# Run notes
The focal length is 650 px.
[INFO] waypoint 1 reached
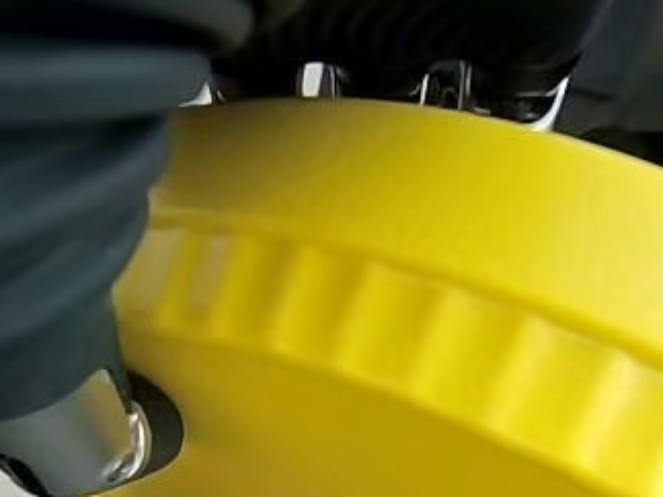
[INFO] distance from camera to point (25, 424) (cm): 7.3
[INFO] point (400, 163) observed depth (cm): 7.6
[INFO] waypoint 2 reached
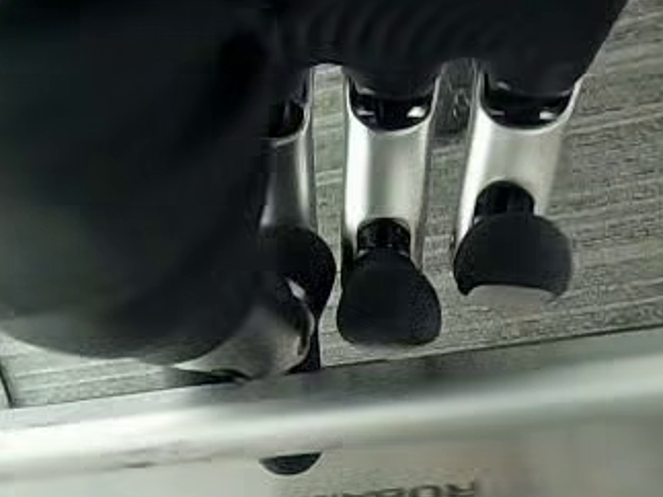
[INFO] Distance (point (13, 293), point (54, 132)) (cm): 1.9
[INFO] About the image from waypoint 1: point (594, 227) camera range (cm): 6.8
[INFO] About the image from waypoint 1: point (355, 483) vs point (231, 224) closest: point (231, 224)
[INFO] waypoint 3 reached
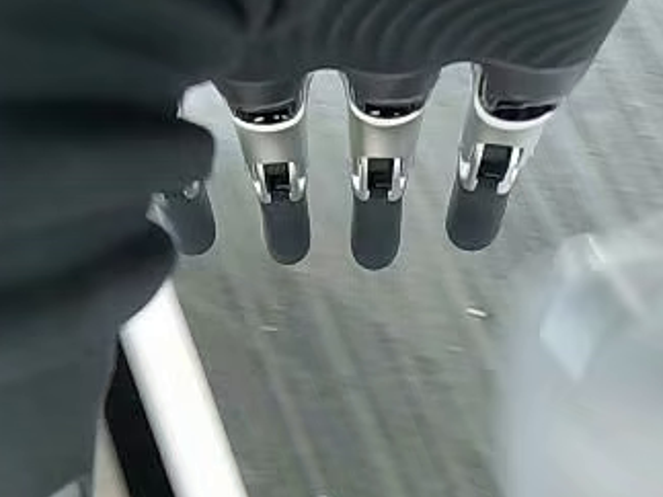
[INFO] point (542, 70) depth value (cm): 10.1
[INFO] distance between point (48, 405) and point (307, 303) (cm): 55.4
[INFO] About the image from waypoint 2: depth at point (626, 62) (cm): 54.5
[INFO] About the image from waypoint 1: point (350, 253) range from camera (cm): 7.3
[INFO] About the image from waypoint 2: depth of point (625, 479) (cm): 14.8
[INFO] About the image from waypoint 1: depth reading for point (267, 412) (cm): 9.1
